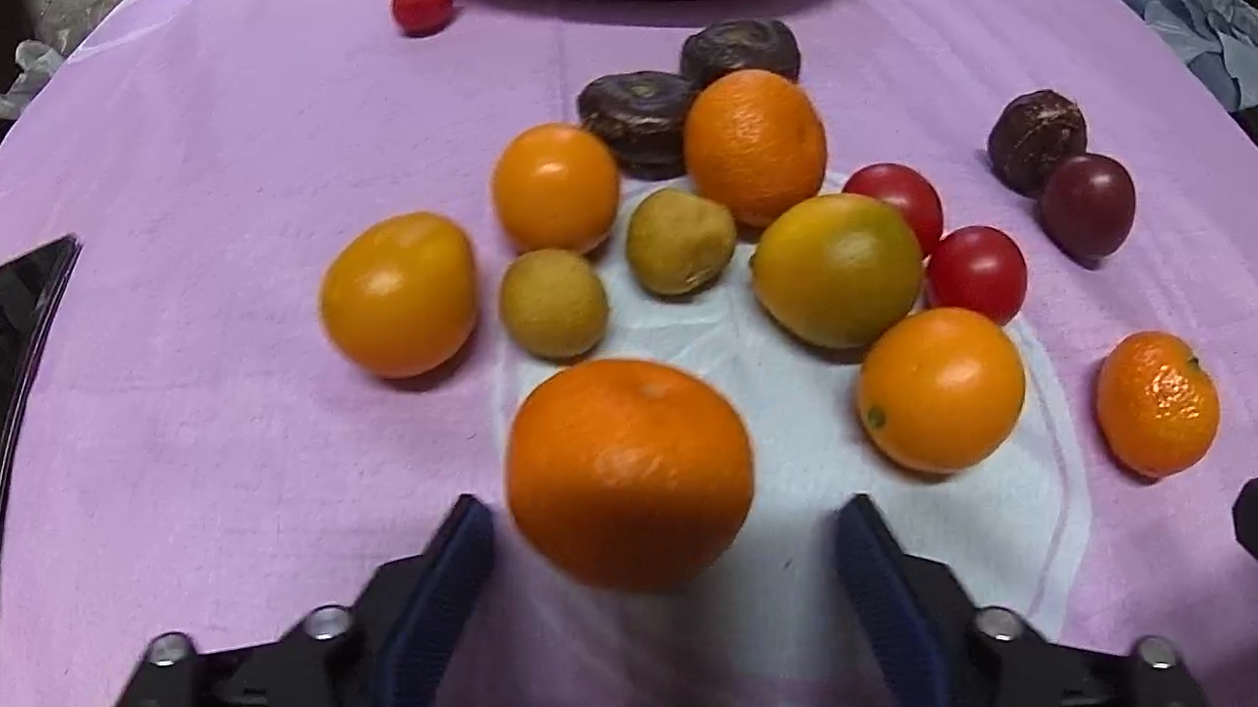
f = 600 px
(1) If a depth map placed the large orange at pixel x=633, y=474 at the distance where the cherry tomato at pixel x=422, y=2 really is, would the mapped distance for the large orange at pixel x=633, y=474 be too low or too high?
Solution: Too high.
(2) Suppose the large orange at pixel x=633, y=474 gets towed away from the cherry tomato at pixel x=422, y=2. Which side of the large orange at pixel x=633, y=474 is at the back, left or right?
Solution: Left.
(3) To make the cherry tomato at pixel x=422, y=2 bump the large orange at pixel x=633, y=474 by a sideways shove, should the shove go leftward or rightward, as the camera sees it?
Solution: Rightward.
